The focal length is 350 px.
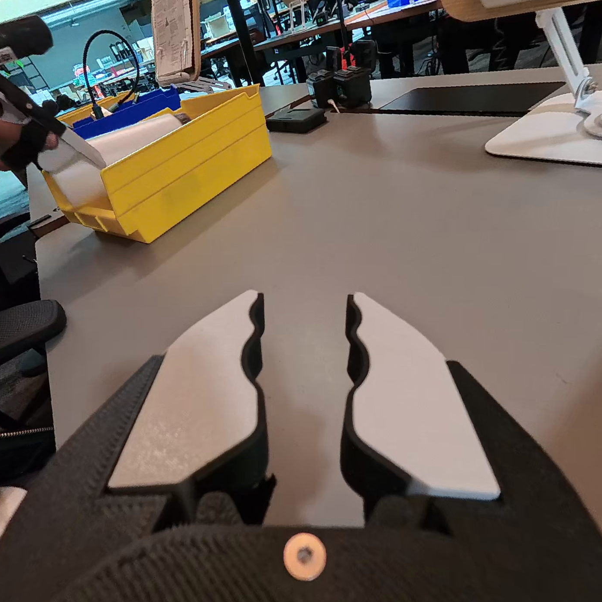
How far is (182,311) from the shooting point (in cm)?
33.1

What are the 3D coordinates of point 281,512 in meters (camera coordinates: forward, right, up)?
(0.170, -0.010, -0.106)

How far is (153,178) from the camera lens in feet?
1.475

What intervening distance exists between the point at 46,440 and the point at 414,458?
0.361m

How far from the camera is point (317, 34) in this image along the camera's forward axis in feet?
7.835

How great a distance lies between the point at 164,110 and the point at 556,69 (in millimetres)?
626

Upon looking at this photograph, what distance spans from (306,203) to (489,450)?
1.283 ft

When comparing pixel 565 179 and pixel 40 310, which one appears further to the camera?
pixel 40 310

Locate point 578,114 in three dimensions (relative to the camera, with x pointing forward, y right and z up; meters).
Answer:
(0.385, 0.302, 0.201)

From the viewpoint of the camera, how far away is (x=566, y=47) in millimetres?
343

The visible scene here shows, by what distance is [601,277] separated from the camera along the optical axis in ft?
0.720

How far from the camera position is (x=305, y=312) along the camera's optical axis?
27.8 cm

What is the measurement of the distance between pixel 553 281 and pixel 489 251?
52 millimetres

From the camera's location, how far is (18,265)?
0.998 m

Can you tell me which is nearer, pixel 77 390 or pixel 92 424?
pixel 92 424

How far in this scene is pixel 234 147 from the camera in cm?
53.2

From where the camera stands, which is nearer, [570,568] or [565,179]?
[570,568]
